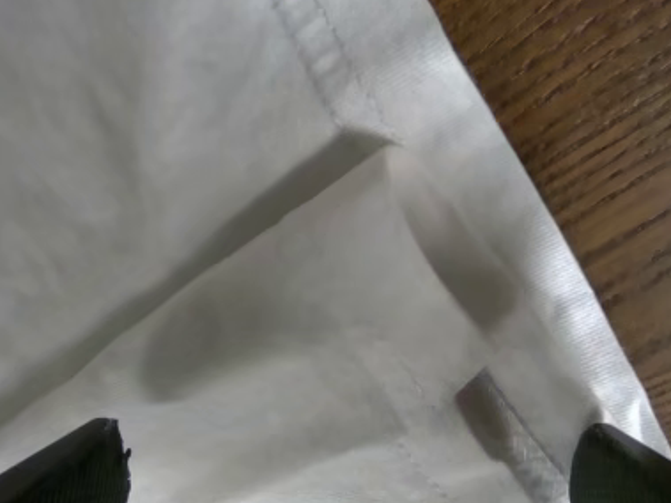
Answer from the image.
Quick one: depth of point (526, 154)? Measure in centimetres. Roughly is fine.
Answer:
9 centimetres
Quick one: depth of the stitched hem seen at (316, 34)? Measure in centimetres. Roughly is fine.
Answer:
9 centimetres
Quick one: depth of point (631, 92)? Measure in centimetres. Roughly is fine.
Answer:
8 centimetres
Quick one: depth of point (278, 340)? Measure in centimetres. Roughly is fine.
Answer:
11 centimetres
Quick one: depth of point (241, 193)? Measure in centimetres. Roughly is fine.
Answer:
10 centimetres
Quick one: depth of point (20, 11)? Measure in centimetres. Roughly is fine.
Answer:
11 centimetres
